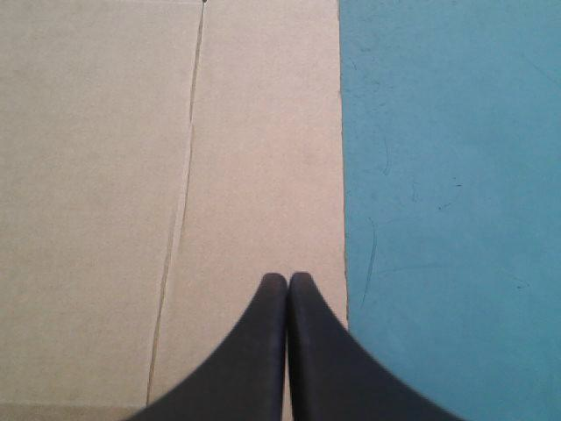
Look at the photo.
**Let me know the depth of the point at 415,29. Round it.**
31 cm

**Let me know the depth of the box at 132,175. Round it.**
27 cm

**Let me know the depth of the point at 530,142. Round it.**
27 cm

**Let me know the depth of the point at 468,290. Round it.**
23 cm

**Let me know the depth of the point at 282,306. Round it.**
10 cm

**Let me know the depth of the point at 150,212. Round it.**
26 cm

